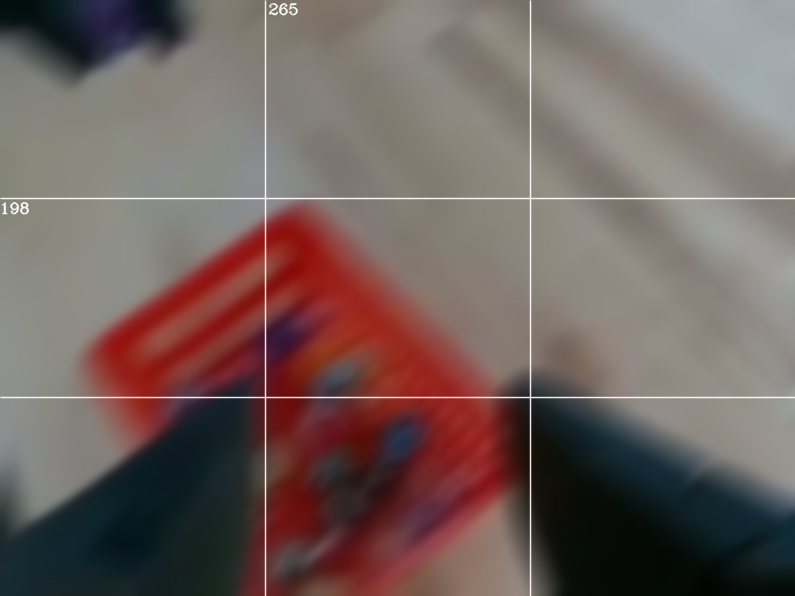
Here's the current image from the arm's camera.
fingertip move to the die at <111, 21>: Left 5.9 centimeters, then up 5.2 centimeters, then forward 7.9 centimeters
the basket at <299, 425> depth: 32.3 centimeters
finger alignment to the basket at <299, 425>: Left 2.3 centimeters, then down 11.9 centimeters
